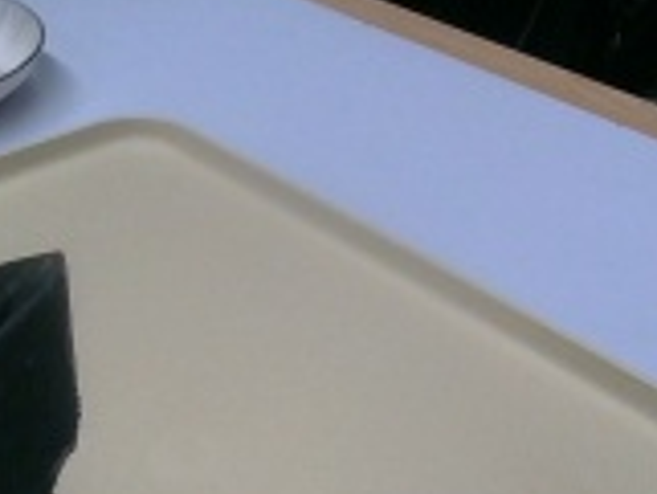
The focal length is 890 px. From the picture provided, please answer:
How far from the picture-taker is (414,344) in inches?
13.21

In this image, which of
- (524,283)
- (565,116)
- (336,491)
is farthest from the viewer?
(565,116)

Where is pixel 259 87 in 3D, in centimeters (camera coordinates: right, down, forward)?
(-4.0, -9.3, 52.0)

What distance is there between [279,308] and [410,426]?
0.076m

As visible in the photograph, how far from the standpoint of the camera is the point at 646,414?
0.310m

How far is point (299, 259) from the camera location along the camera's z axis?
0.377 metres

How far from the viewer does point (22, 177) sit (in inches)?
16.20

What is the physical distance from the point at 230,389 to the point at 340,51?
1.070 ft

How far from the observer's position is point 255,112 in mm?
493

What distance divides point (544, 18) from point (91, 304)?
5.093ft

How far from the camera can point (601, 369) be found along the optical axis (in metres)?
0.321

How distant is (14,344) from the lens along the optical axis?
7.8cm

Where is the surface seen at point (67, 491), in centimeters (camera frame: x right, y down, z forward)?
(-7.8, 7.4, 26.7)

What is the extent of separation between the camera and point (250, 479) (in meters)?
0.276

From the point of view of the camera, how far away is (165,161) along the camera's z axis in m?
0.435

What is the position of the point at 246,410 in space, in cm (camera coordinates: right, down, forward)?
(-2.7, 5.5, 30.1)

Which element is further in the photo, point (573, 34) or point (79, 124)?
point (573, 34)

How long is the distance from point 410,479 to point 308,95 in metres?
0.287

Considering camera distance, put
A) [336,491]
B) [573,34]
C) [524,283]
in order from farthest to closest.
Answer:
[573,34] > [524,283] > [336,491]

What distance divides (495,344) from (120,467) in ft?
0.481

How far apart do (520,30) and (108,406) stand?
62.29 inches

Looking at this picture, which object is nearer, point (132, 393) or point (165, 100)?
point (132, 393)
